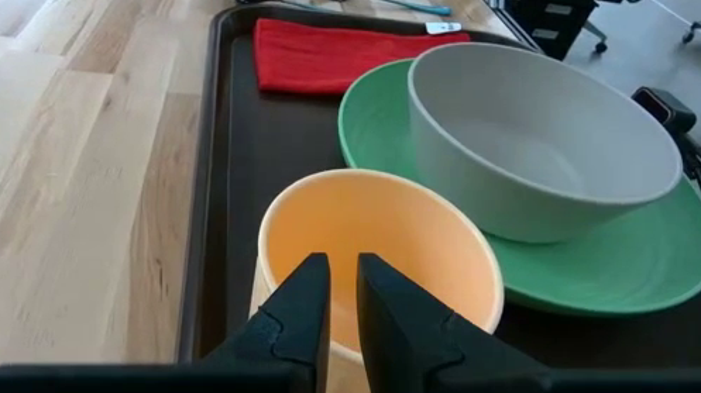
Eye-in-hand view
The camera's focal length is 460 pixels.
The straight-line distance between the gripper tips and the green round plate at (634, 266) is 26.1 cm.
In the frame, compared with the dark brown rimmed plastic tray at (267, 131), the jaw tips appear lower.
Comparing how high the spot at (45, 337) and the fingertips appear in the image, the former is lower.
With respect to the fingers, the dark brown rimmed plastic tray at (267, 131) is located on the left.
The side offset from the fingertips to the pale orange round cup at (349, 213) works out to 0.8 cm to the right.
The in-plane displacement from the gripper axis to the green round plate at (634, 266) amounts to 19.4 cm to the right and 8.1 cm down.
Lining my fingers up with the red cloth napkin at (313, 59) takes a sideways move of 0.4 cm to the left.
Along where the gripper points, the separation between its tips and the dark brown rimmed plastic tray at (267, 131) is 25.2 cm.
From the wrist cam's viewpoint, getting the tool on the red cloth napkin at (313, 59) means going up.
